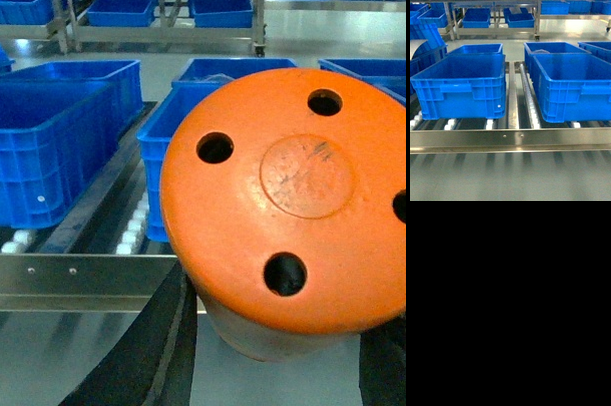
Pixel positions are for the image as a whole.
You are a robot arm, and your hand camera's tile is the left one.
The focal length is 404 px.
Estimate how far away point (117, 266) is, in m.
0.556
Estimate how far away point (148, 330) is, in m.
0.069
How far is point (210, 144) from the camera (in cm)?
7.3
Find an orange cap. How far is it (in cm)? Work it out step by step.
Position in the image: (309, 197)
Opposite edges: (309, 69), (309, 333)
Size in the image = 333 - 69 = 264 px
Actual size ~ 4.5 cm
Depth = focal length * actual size / size in the image = 404 * 4.5 / 264 = 6.9 cm
